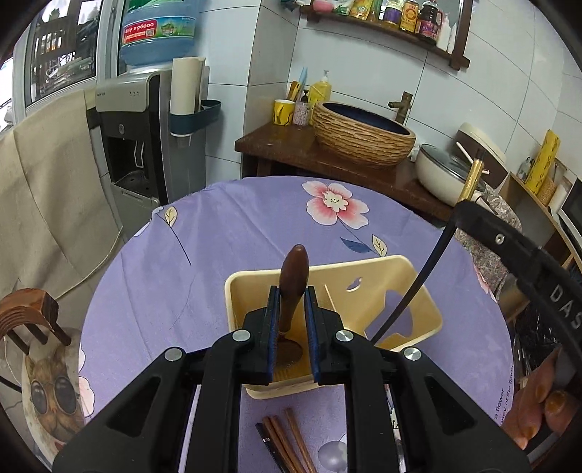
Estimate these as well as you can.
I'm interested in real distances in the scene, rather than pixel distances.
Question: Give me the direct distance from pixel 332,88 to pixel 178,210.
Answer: 887 millimeters

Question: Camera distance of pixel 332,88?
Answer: 861 millimeters

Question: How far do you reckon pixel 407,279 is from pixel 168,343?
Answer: 267 millimeters

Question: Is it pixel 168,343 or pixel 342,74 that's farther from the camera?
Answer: Pixel 342,74

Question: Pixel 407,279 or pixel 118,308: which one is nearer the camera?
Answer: Pixel 407,279

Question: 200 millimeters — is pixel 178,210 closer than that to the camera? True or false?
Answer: False

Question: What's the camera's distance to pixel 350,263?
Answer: 158 millimeters

